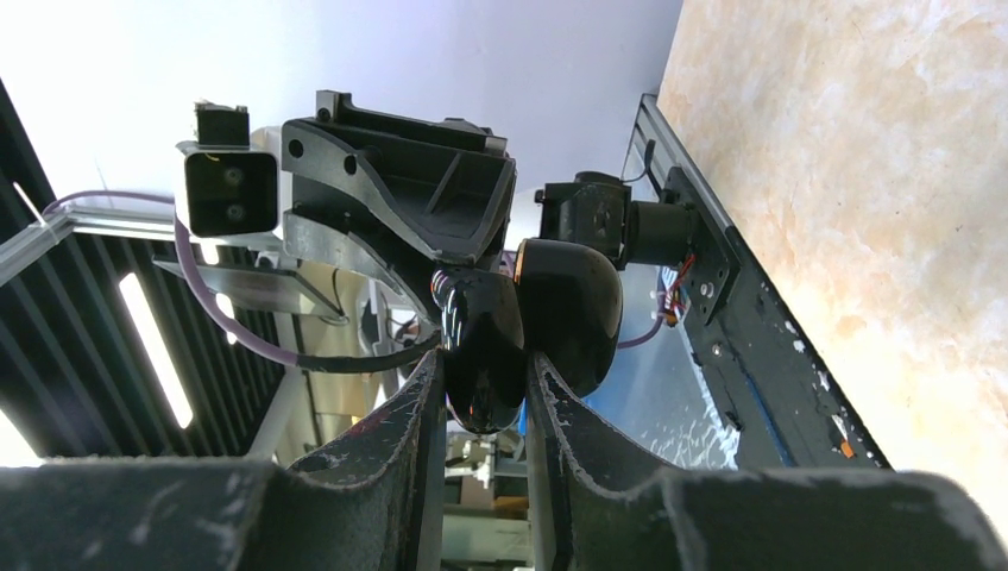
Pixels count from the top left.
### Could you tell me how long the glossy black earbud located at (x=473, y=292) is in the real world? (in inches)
1.7 inches

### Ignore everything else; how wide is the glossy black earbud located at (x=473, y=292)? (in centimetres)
2.1 centimetres

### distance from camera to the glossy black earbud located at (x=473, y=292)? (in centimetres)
12.7 centimetres

